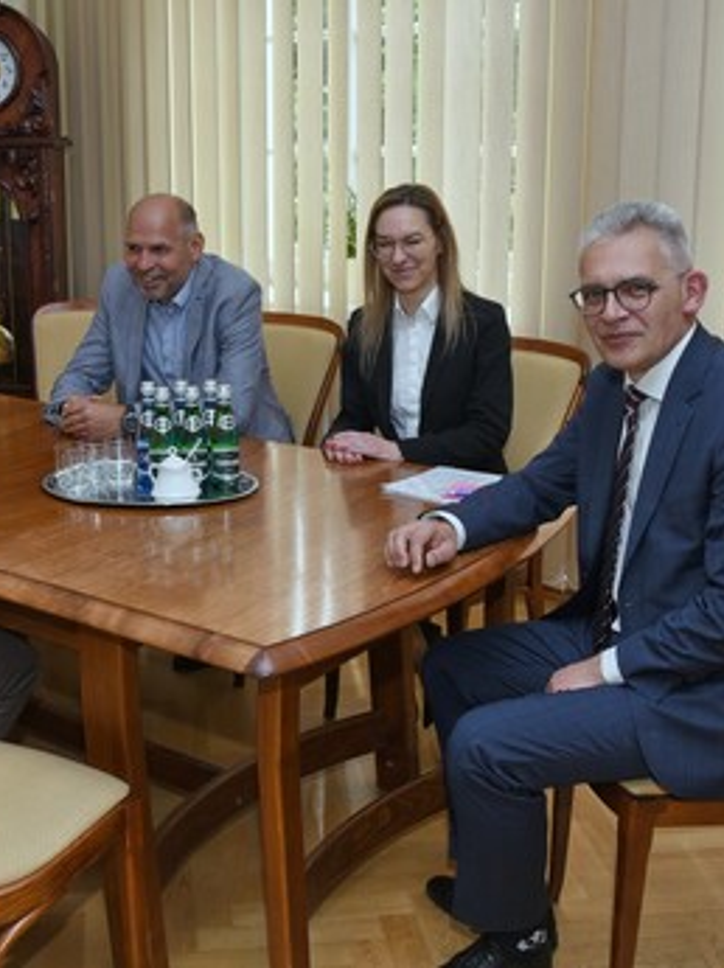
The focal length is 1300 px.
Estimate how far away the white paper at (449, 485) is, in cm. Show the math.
Edge pixels: (388, 494), (500, 476)
Real size: about 20.7 cm
Apparent size = sqrt((500 - 388)^2 + (494 - 476)^2) = 113 px
Depth = focal length * real size / apparent size = 1300 * 20.7 / 113 = 238.1 cm
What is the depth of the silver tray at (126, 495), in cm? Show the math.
Edge pixels: (41, 480), (255, 494)
Real size: about 39.0 cm
Apparent size = sqrt((255 - 41)^2 + (494 - 480)^2) = 214 px
Depth = focal length * real size / apparent size = 1300 * 39.0 / 214 = 236.9 cm
